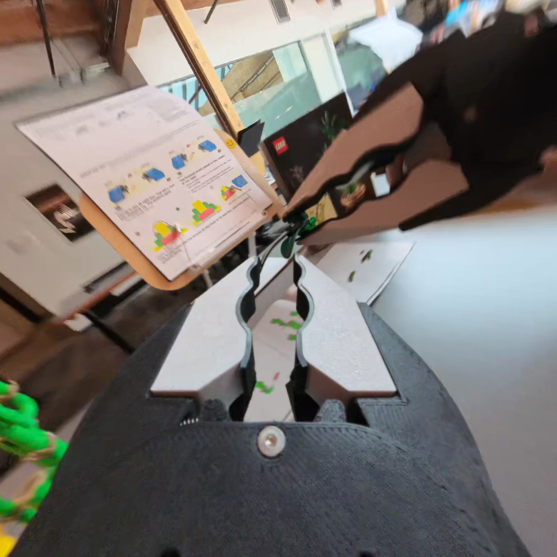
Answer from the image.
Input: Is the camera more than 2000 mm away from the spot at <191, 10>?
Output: yes
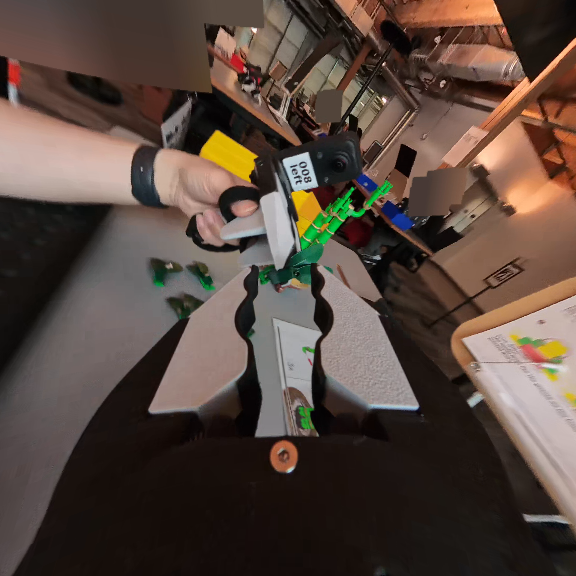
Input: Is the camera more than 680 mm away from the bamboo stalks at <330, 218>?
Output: no
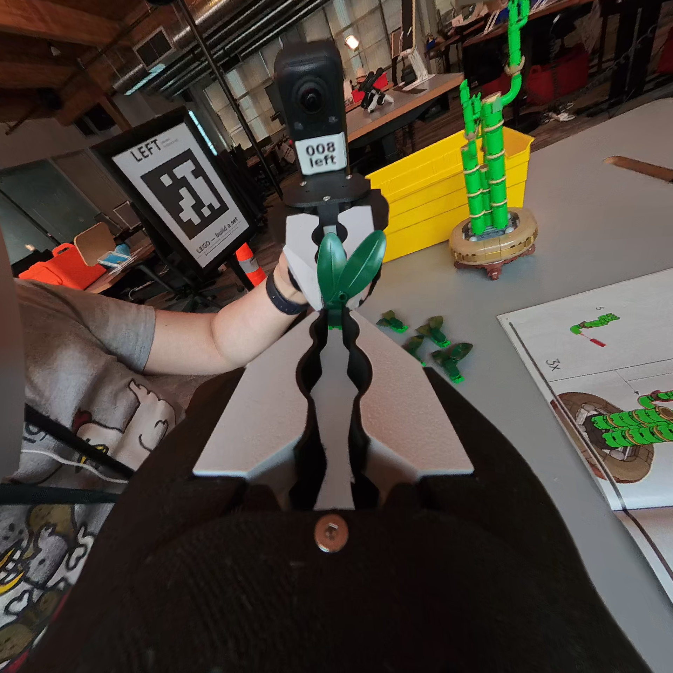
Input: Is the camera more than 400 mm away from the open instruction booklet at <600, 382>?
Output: no
